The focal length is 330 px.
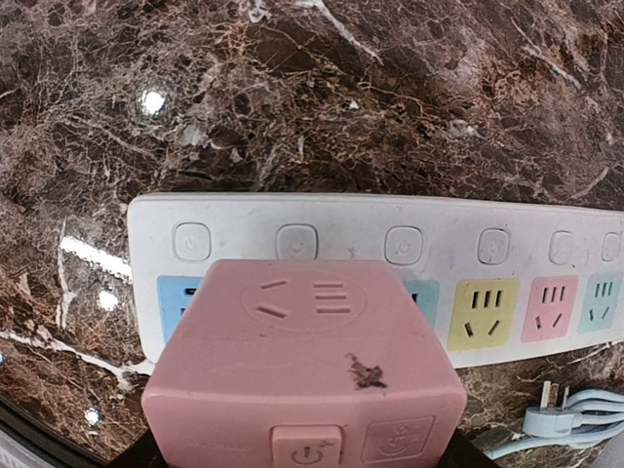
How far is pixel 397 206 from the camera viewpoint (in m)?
0.126

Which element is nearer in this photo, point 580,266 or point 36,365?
point 580,266

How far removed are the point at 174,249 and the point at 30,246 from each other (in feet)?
0.395

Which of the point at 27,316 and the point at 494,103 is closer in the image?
the point at 494,103

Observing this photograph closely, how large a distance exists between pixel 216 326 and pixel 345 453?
40 mm

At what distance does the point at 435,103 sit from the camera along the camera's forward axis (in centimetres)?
14.6

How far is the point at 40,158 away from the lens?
0.495 ft

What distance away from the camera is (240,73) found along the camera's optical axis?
0.474 feet

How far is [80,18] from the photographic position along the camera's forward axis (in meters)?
0.137

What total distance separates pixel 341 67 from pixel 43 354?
0.841 ft

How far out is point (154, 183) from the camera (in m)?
0.154

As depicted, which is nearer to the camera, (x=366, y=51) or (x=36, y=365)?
(x=366, y=51)

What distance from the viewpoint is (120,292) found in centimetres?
16.3

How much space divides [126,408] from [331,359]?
187mm

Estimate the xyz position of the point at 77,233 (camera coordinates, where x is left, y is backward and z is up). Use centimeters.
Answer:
(12.6, -15.8, 0.1)

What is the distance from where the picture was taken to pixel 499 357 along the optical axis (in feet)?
0.447

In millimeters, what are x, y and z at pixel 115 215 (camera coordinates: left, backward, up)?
(98, -156, 10)

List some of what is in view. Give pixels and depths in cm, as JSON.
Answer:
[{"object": "power strip", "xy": [507, 244], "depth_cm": 12.8}, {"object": "adapter plug", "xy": [302, 370], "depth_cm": 6.0}]
